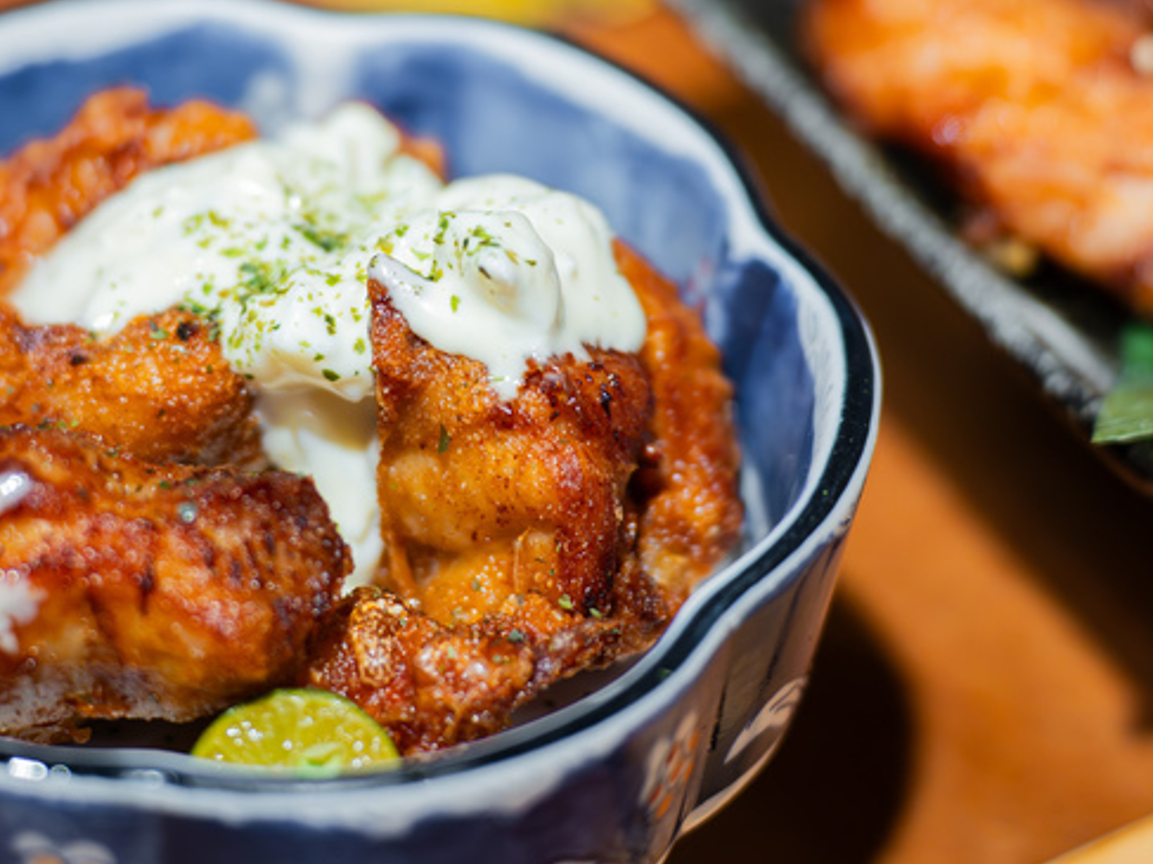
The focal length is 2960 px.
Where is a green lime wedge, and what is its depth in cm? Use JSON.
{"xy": [297, 734], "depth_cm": 28.3}
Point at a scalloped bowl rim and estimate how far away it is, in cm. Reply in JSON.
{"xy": [181, 770], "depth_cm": 26.4}
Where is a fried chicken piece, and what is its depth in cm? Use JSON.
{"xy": [1068, 119], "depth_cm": 41.4}
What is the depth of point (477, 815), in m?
0.263
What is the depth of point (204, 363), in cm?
30.1
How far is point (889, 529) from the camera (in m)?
0.396
